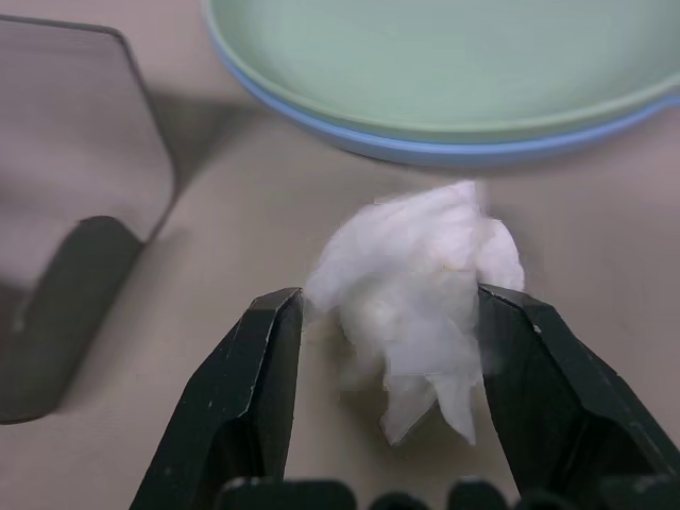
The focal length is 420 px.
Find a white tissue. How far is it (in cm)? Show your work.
Pixel: (397, 273)
Edge pixels: (380, 204), (470, 401)
Apparent size = sqrt((470 - 380)^2 + (401 - 204)^2) = 217 px
Actual size: about 5.2 cm
Depth = focal length * actual size / apparent size = 420 * 5.2 / 217 = 10.1 cm
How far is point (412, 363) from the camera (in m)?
0.094
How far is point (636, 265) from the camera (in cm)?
11.8
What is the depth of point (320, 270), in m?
0.104
